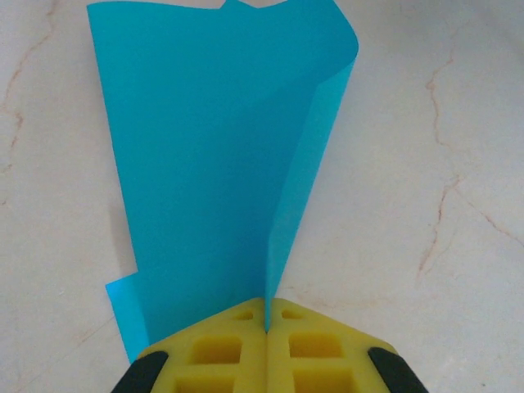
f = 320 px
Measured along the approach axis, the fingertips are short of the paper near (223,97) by 5.8 centimetres.
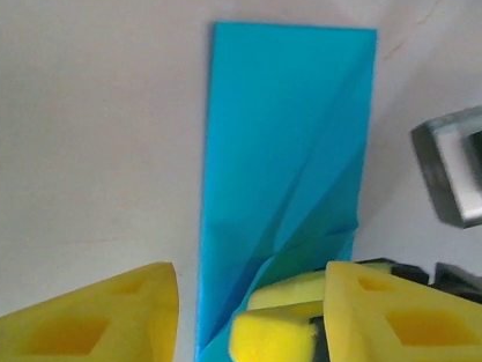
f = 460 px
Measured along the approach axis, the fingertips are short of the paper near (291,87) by 10.5 centimetres.
